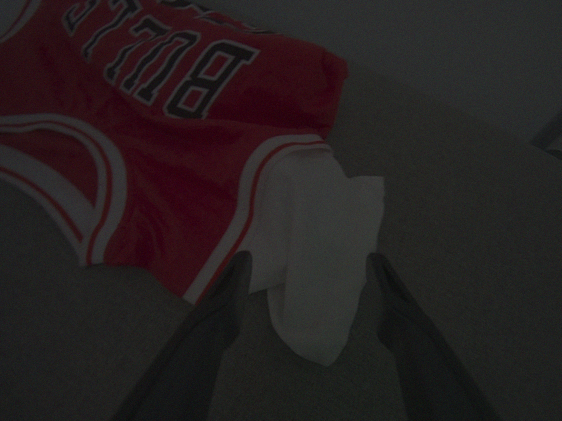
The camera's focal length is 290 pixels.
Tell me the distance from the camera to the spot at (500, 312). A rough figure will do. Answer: Somewhere near 18 cm.
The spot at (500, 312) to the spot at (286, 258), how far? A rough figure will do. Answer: ~15 cm
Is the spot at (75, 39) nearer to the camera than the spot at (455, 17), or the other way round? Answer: Closer: the spot at (75, 39)
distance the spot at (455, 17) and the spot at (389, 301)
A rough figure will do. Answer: roughly 45 cm
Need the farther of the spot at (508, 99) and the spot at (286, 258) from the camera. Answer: The spot at (508, 99) is the more distant one.
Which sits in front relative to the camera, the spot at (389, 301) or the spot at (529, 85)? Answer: The closer one is the spot at (389, 301).
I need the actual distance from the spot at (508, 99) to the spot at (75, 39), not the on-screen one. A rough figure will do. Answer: approx 53 cm
